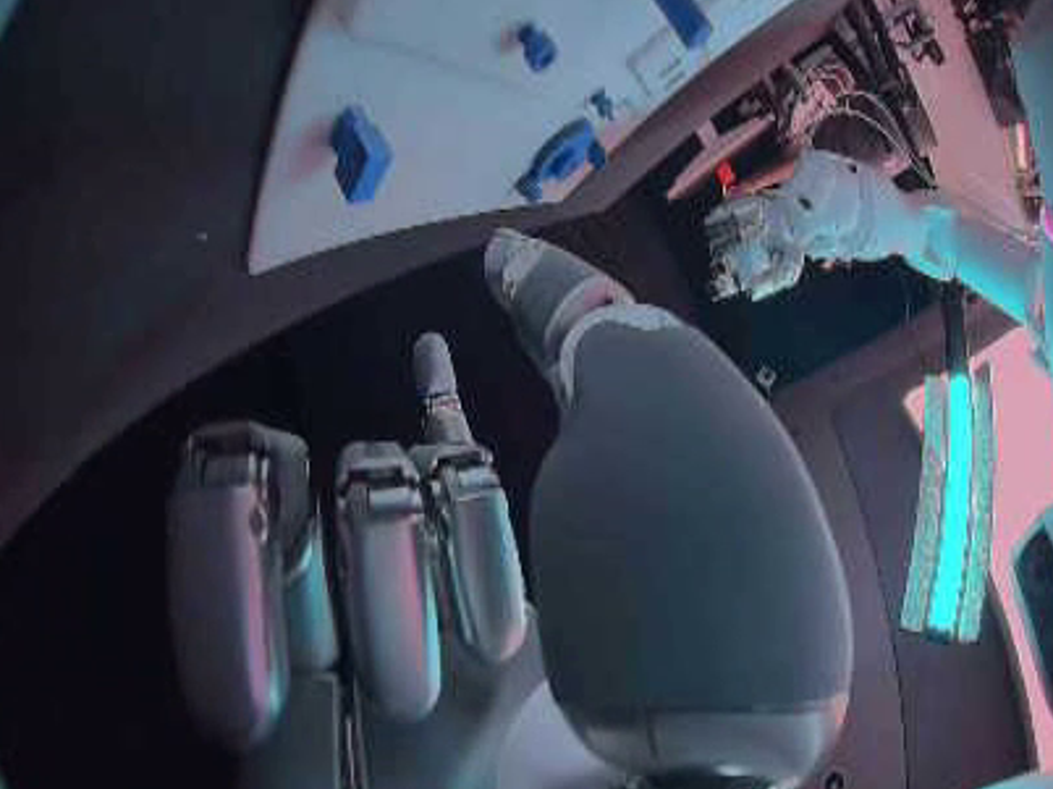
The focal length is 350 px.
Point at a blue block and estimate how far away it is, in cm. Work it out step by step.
Position in the image: (365, 158)
Edges: (354, 105), (370, 201)
Apparent size = √((370 - 354)² + (201 - 105)²) = 97 px
Real size ≈ 3.1 cm
Depth = focal length · real size / apparent size = 350 · 3.1 / 97 = 11.2 cm
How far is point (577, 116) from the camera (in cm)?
24.6
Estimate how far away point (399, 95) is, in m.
0.115
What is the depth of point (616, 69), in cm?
20.7
